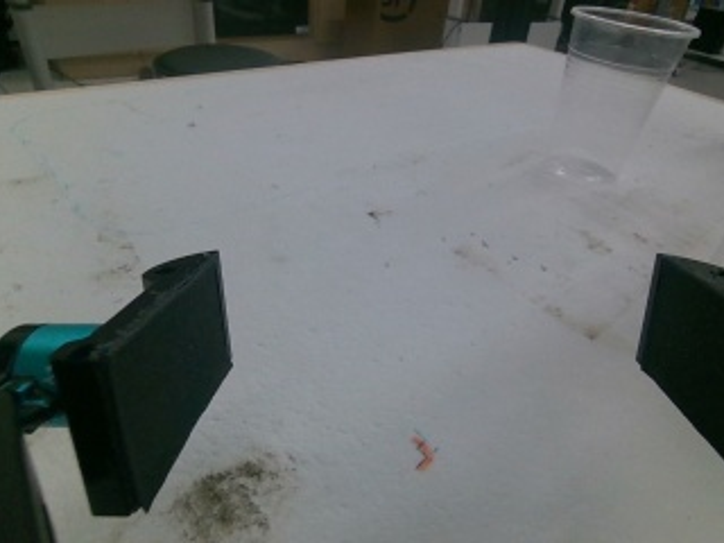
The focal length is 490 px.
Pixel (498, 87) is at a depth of 47.1 centimeters.
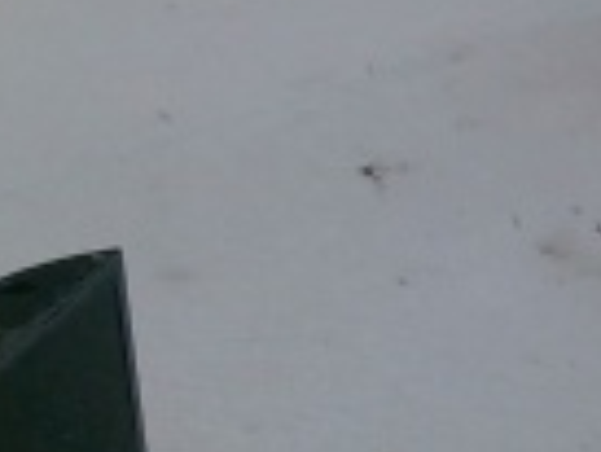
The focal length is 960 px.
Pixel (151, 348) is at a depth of 18.6 centimeters.
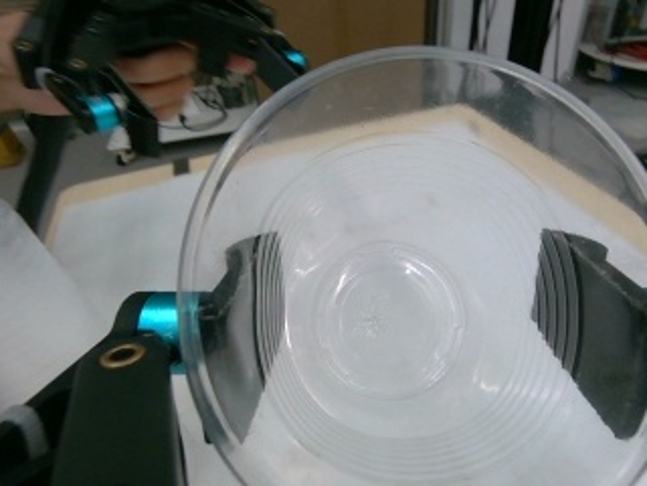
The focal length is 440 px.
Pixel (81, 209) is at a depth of 51.9 centimeters.
